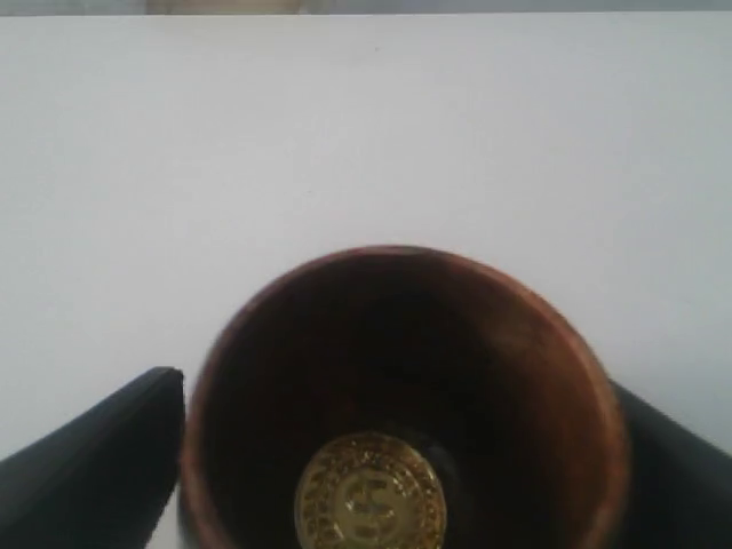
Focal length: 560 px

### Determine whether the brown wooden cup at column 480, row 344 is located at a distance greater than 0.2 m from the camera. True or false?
False

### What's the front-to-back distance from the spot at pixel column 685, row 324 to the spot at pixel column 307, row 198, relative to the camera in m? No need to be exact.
0.03 m

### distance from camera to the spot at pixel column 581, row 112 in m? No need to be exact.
0.32 m

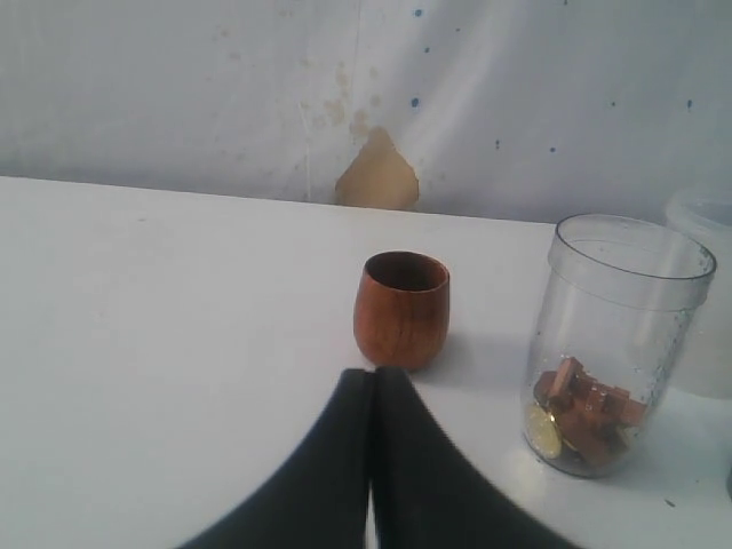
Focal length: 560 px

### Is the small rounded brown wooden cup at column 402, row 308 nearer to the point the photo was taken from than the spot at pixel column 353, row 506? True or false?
False

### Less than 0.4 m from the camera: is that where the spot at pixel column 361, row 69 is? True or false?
False

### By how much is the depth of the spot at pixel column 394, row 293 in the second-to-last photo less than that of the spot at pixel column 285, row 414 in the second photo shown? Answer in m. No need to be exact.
0.27 m

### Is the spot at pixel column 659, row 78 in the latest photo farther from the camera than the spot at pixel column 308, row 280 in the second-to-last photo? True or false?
True

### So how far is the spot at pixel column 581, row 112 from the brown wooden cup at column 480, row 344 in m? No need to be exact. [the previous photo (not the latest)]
0.25 m

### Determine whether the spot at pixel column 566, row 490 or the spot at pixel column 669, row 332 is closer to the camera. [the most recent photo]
The spot at pixel column 669, row 332

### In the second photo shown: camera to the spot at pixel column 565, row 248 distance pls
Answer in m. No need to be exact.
0.30 m

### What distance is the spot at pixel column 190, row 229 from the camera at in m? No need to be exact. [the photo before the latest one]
0.22 m

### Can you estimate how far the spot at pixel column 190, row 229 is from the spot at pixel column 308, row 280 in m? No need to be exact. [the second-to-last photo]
0.13 m

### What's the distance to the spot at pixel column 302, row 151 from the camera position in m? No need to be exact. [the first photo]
0.27 m

